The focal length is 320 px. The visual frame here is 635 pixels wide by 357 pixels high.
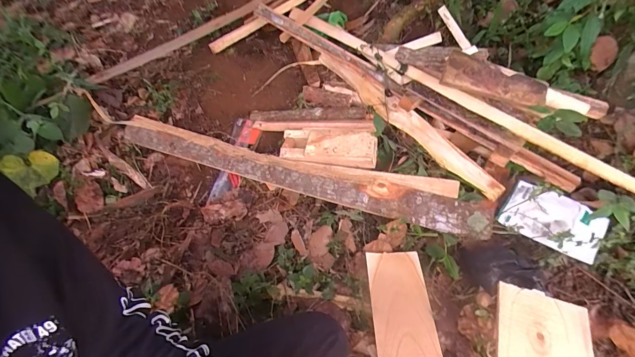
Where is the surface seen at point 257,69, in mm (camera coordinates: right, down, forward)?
(-212, -387, 1136)

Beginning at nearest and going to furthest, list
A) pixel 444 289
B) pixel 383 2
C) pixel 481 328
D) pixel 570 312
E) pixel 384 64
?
1. pixel 570 312
2. pixel 481 328
3. pixel 444 289
4. pixel 384 64
5. pixel 383 2

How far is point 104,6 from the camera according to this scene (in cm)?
135.3

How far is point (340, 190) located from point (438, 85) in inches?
14.08

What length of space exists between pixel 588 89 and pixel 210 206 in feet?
3.353

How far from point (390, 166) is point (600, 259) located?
490 millimetres

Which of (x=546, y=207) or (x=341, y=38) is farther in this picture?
(x=341, y=38)

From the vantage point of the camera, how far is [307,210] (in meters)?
0.854

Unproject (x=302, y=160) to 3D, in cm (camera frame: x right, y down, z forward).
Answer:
(-4.2, -4.9, 88.6)

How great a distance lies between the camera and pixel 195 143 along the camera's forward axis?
93.2 cm

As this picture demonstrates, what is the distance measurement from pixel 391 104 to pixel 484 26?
41.4 cm

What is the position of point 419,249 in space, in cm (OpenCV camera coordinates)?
(24.2, 16.8, 76.2)

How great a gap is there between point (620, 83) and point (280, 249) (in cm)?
90.0

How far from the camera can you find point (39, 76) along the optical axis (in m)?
1.053

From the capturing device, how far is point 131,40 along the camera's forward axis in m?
1.243

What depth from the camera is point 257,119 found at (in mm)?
984

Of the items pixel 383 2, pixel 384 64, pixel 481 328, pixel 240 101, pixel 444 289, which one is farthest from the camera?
pixel 383 2

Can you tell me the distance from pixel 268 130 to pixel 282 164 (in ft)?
0.503

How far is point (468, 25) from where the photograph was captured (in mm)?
1012

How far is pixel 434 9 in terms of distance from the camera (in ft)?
3.389

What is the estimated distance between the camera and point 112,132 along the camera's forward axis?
0.983 m

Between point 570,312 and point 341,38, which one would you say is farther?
point 341,38

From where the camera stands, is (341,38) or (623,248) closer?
(623,248)
